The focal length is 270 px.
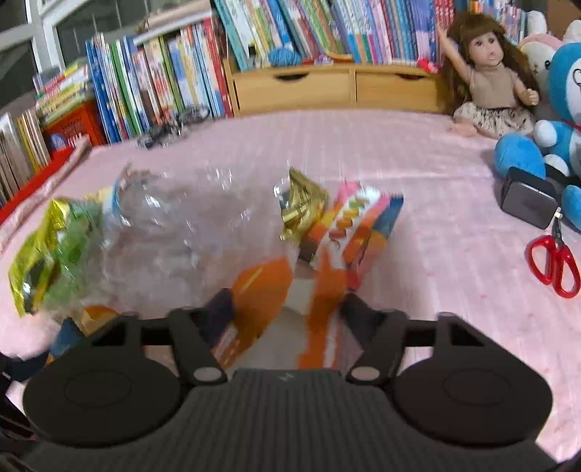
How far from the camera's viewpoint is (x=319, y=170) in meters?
0.312

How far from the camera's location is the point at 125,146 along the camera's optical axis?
51.1 cm

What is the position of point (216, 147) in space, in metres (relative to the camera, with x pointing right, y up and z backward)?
(-0.115, 0.136, -0.407)

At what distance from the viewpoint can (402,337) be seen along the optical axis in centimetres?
7.2

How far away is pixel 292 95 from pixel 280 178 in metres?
0.289

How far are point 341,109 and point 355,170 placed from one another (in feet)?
0.766

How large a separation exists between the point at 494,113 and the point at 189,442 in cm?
55.1

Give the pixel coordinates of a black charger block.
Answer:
(527, 203)

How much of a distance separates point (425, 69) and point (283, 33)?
0.306 m

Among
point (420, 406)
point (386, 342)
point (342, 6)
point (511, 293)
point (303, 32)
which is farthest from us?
point (303, 32)

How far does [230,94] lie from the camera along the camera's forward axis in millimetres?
511

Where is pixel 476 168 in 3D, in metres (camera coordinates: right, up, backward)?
(0.247, 0.084, -0.284)

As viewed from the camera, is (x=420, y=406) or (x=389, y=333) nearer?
(x=420, y=406)

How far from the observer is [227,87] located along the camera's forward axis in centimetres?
50.4

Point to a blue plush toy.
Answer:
(559, 120)

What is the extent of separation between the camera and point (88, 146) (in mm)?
537

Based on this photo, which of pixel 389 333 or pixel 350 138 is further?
pixel 350 138

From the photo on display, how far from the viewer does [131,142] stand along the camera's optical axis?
532mm

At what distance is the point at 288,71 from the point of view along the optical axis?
0.470 metres

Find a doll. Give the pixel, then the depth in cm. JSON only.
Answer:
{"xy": [490, 73], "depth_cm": 30.4}

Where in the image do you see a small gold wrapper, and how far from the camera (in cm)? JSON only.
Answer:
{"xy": [301, 207], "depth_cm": 21.7}
